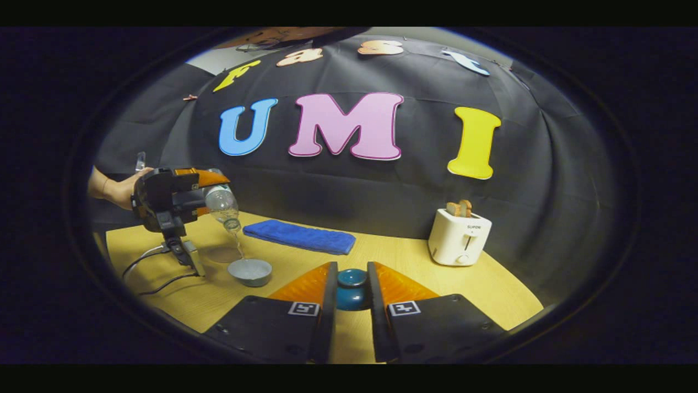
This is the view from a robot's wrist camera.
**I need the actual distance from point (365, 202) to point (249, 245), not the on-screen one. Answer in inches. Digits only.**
15.5

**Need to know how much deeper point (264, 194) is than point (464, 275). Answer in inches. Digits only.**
13.6

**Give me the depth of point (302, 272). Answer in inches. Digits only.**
11.8

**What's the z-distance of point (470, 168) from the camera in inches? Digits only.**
16.9

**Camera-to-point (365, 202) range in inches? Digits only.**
21.4

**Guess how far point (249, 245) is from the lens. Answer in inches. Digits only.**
15.1

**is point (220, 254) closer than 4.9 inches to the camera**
no

